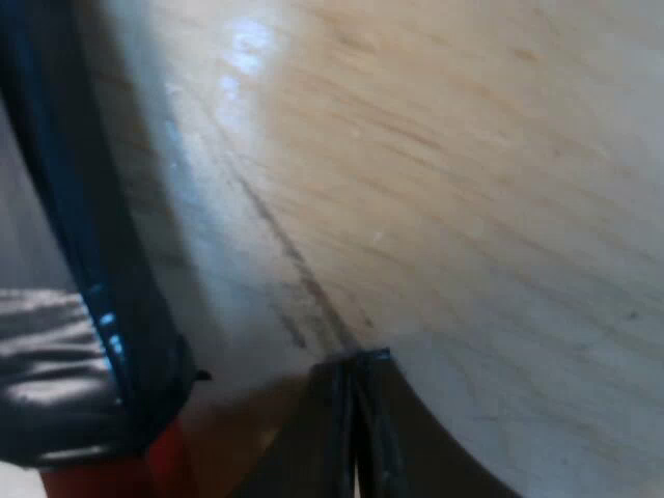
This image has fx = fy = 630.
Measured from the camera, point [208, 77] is 9.6 centimetres away.
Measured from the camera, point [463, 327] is 10.8 centimetres away.
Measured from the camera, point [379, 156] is 9.9 centimetres away.
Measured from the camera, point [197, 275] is 10.7 centimetres away.
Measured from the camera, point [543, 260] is 10.4 centimetres away.
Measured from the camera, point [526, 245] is 10.3 centimetres away.
